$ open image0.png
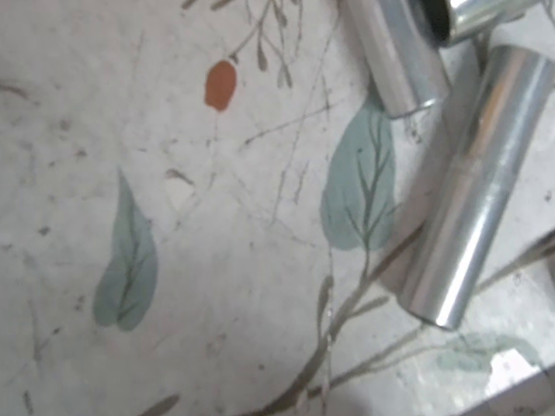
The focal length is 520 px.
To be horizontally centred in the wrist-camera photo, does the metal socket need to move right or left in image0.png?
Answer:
left
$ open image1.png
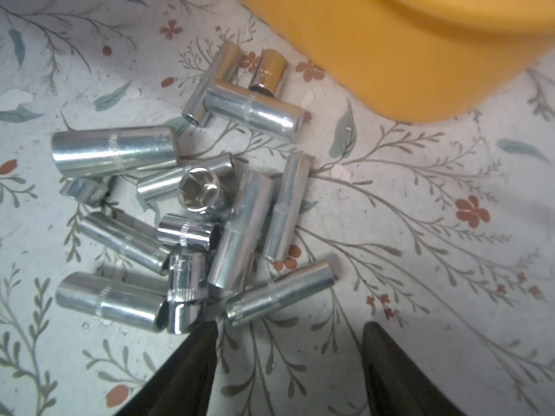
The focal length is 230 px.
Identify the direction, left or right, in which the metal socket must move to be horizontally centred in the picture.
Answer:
right
